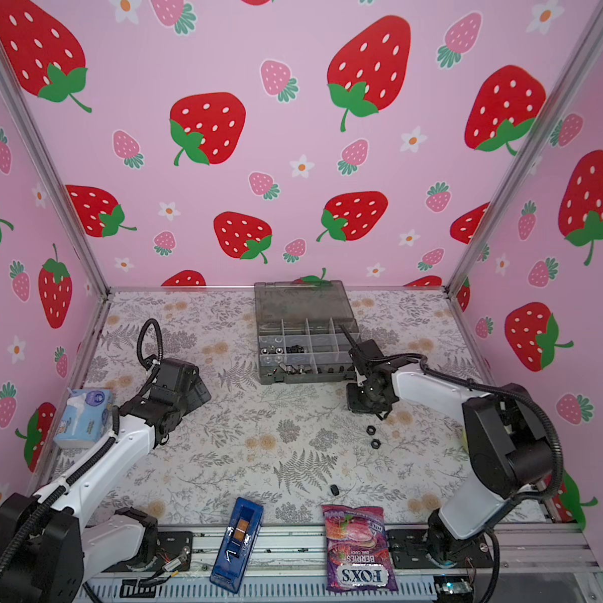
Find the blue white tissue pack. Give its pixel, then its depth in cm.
(82, 420), 86.7 cm
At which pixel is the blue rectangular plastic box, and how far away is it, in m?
(242, 529), 0.714 m
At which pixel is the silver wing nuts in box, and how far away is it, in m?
(290, 370), 1.020 m
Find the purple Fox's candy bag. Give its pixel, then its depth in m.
(356, 548), 0.735 m
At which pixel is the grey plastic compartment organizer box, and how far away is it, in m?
(305, 329), 1.123 m
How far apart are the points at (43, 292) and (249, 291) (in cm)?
59.7
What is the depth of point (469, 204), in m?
1.043
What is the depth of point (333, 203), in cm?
103.4
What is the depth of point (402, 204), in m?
1.040
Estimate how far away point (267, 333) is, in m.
1.115
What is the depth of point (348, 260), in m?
1.188
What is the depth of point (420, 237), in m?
1.127
